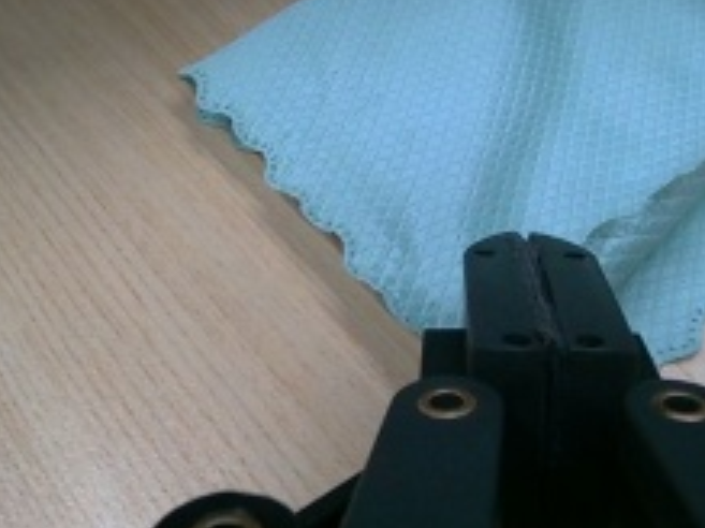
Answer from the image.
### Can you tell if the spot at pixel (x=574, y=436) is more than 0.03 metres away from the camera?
Yes

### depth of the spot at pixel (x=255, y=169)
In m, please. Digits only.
0.156

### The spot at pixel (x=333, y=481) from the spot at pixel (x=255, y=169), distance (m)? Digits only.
0.072

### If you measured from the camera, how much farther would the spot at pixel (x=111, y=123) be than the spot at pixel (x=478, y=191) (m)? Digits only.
0.053

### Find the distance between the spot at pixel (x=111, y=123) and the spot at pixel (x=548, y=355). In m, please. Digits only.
0.129

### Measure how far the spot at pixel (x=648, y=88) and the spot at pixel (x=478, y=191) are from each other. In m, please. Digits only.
0.054

